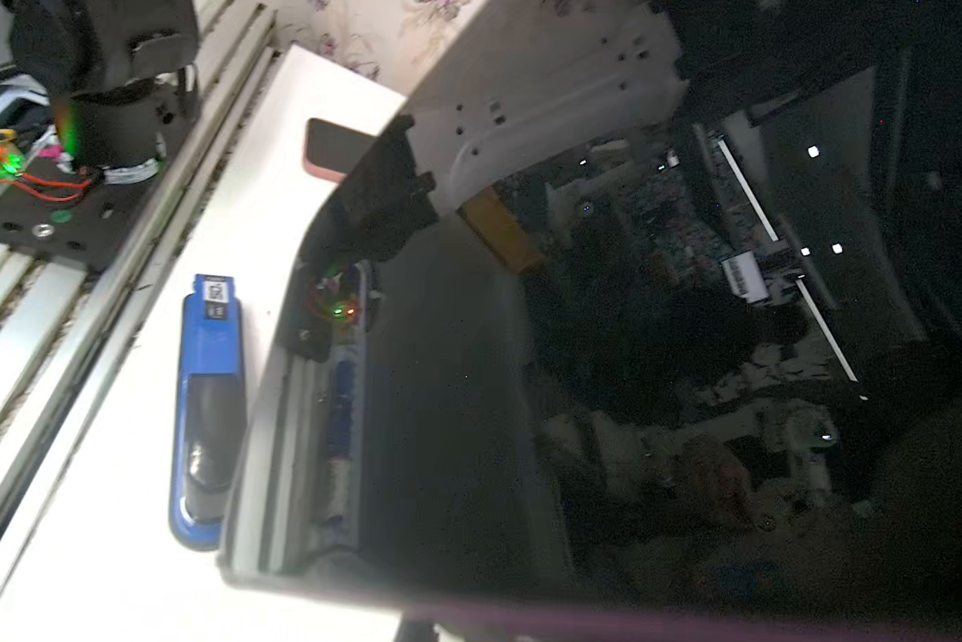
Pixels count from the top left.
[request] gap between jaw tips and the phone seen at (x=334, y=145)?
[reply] I estimate 17.6 in.
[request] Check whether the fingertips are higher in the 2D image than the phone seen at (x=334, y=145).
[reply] No.
